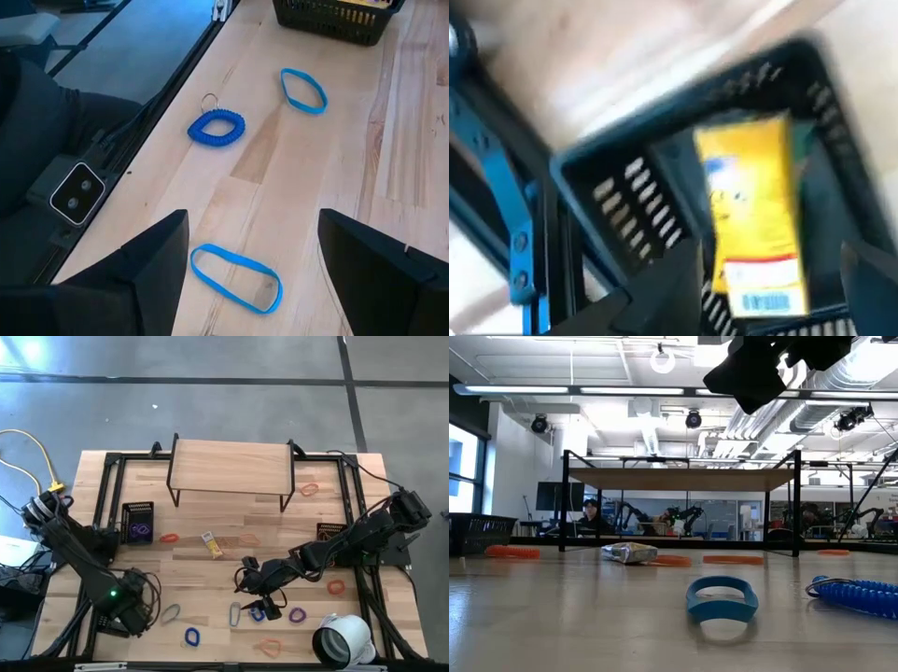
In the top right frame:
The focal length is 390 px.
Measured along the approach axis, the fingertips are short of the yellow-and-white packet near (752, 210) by 58 mm.
